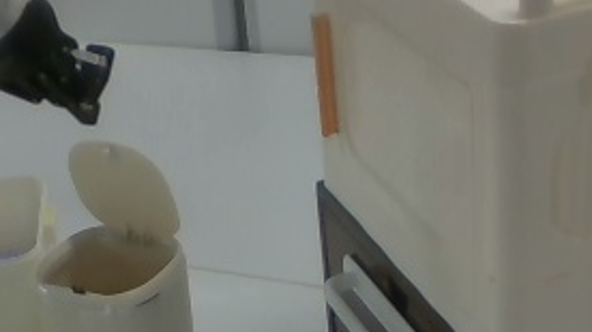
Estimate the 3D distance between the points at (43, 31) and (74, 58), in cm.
4.0
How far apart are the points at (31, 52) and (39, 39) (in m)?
0.012
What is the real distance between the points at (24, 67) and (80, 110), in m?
0.114
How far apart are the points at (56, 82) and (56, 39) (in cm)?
4.8
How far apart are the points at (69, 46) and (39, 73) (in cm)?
3.3
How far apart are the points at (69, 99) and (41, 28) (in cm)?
10.5
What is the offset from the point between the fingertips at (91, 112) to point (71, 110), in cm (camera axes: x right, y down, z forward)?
-1.4, 0.2, -2.4
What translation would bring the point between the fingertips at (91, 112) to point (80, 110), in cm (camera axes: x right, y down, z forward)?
-0.7, 0.3, -2.7
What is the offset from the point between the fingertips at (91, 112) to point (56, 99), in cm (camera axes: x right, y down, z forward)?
-2.5, -0.3, -4.2
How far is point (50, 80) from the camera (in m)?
1.029
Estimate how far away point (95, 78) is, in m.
1.026
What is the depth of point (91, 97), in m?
1.063
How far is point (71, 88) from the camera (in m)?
1.061
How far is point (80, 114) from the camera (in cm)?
110.5
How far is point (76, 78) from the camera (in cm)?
107.7
